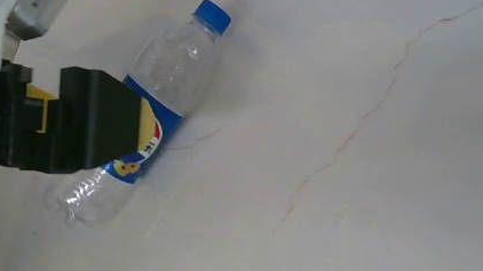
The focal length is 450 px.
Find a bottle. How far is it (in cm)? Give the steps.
Location: (174, 70)
Edge pixels: (69, 224), (219, 8)
Size in pixels = √((219 - 69)² + (224 - 8)²) = 263 px
Physical size ≈ 26.4 cm
Distance from the camera = focal length × physical size / size in pixels = 450 × 26.4 / 263 = 45.2 cm
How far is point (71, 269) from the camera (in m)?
0.44
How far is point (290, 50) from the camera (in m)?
0.36
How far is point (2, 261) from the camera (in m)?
0.52
